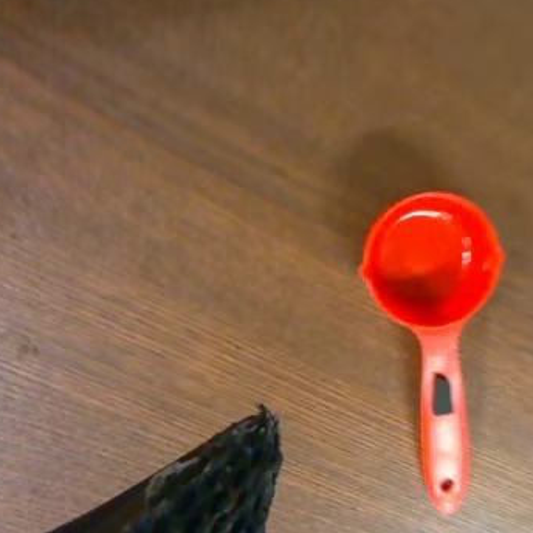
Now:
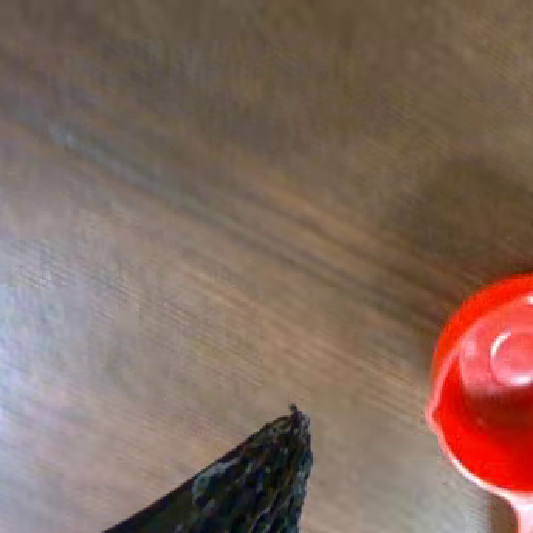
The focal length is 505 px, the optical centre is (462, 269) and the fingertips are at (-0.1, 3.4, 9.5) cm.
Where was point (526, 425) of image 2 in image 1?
[424, 297]
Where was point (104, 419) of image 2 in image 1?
[138, 302]
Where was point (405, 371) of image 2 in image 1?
[345, 267]
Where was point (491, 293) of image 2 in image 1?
[399, 205]
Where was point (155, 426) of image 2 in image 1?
[174, 306]
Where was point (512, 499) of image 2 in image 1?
[415, 331]
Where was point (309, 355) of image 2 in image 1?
[281, 257]
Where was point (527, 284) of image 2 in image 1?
[419, 196]
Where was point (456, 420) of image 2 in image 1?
[379, 281]
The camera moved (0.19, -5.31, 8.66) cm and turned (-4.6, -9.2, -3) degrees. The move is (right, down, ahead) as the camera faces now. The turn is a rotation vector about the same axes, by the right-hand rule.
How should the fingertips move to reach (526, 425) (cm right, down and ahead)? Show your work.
Match in image 1: (424, 297)
Lens distortion: small
Without the rotation = (424, 297) rotated by (4.6, 9.2, 3) degrees = (505, 256)
Disparity in y = 256 - 425 = -169 px
Pixels from centre = 256 - 269 = -13 px
Depth = (focal length * move down - pixels from centre * move ahead) / disparity = (505 * (-5.31) - (-13) * 8.66) / (-169) = (-2681.55 - (-112.58)) / (-169) = -2568.97 / (-169) = 15.2 cm
Right of the camera = (x - centre x) * depth / focal length = (526 - 462) * 15.2 / 505 = 1.9 cm
Down from the camera = (y - centre y) * depth / focal length = (425 - 269) * 15.2 / 505 = 4.7 cm
From the fingertips = (right, down, depth) - fingertips = (1.9, 4.7, 15.2) - (-0.1, 3.4, 9.5) = (2.0, 1.3, 5.7) cm
Between the fingers? no
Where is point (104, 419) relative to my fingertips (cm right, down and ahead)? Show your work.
Match in image 1: (138, 302)
Lens distortion: small
Without the rotation = (138, 302) rotated by (4.6, 9.2, 3) degrees = (243, 247)
Disparity in y = 247 - 419 = -172 px
Pixels from centre = 247 - 269 = -22 px
Depth = (focal length * move down - pixels from centre * move ahead) / disparity = (505 * (-5.31) - (-22) * 8.66) / (-172) = (-2681.55 - (-190.52)) / (-172) = -2491.03 / (-172) = 14.5 cm
Right of the camera: about -10.4 cm
Down from the camera: about 4.4 cm
From the fingertips = (right, down, depth) - fingertips = (-10.4, 4.4, 14.5) - (-0.1, 3.4, 9.5) = (-10.3, 1.0, 5.0) cm
Between the fingers? no
